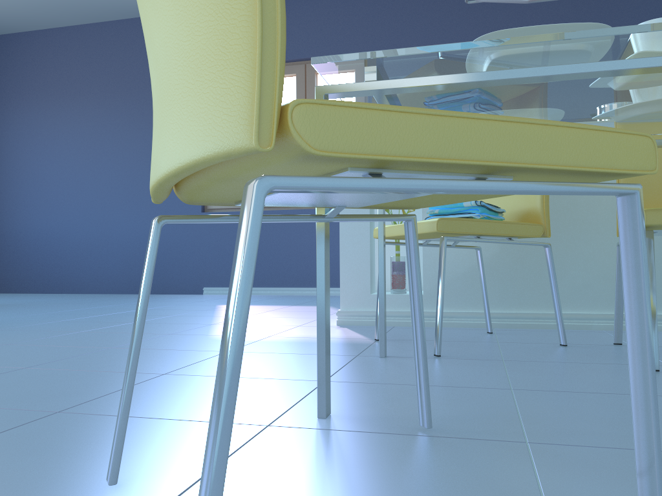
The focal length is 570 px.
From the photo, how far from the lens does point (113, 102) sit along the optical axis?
5216mm

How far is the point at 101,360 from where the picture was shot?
5.09 ft

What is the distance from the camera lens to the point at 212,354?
163cm

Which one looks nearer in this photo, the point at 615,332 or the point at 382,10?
the point at 615,332

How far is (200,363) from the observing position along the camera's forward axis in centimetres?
149

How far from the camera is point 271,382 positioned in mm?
1243

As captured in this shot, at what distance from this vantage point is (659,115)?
1.27m

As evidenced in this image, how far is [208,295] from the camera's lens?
15.8 feet

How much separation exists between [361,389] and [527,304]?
1265 millimetres

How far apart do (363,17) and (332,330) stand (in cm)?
331

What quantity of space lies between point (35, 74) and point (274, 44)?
5.95 m

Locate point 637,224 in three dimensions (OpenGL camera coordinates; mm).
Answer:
(290, 22, -544)

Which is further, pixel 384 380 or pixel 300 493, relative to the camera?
pixel 384 380

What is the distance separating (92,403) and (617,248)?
1483mm

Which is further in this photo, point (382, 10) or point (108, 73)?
point (108, 73)

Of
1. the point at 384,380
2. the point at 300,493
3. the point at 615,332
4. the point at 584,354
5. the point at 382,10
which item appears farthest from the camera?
the point at 382,10

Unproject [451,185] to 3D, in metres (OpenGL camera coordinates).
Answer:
(0.09, 0.05, -0.45)

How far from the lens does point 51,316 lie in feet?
9.50

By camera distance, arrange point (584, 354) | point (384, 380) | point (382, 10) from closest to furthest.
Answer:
point (384, 380), point (584, 354), point (382, 10)

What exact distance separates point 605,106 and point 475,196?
2.19ft

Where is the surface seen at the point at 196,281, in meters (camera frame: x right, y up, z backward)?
(-1.17, -0.29, -4.97)

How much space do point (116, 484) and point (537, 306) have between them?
186cm

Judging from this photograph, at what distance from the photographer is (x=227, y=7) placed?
1.35ft
